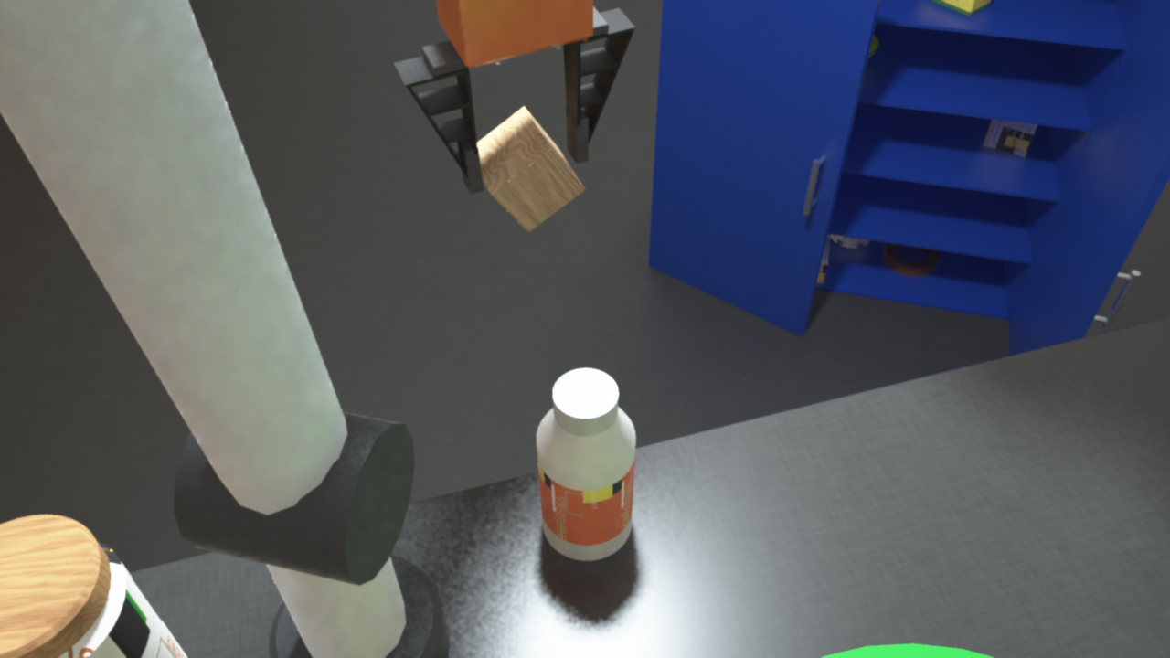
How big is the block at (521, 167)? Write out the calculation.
Actual size ≈ 6.2 cm
Edges: (493, 131), (555, 211)
Apparent size = √((555 − 493)² + (211 − 131)²) = 101 px
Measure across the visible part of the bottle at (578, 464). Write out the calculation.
Actual size ≈ 4.5 cm
Edges: (538, 464), (633, 464)
Apparent size = 633 − 538 = 95 px
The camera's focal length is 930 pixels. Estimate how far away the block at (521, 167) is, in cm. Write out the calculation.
Distance = focal length × actual size / apparent size = 930 × 6.2 / 101 = 57.1 cm
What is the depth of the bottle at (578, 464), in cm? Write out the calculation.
Distance = focal length × actual size / apparent size = 930 × 4.5 / 95 = 44.1 cm
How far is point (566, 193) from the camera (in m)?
0.573
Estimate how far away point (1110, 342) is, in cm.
59.0
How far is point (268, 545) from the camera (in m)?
0.322
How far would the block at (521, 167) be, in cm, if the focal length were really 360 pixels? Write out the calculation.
Distance = focal length × actual size / apparent size = 360 × 6.2 / 101 = 22.1 cm
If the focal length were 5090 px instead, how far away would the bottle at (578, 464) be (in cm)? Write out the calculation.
Distance = focal length × actual size / apparent size = 5090 × 4.5 / 95 = 241.1 cm
